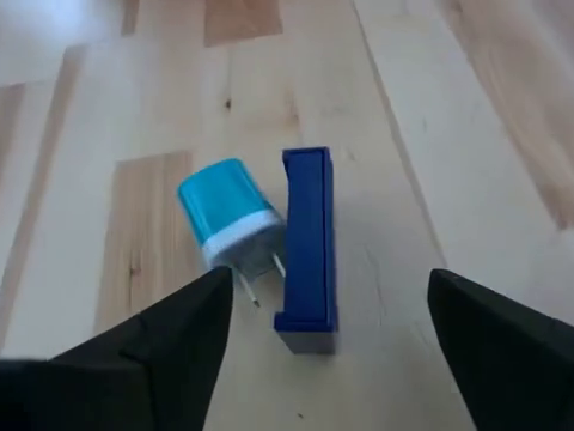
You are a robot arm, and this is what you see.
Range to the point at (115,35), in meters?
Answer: The point at (115,35) sits about 0.242 meters away.
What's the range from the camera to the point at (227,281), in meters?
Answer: Depth: 0.100 meters.
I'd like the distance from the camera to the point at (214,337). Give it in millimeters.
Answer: Somewhere near 90 millimeters.
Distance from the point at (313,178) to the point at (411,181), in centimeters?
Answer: It comes to 5.4 centimeters.
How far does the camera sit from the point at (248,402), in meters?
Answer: I'd estimate 0.127 meters.
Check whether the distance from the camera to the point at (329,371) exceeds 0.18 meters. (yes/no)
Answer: No.
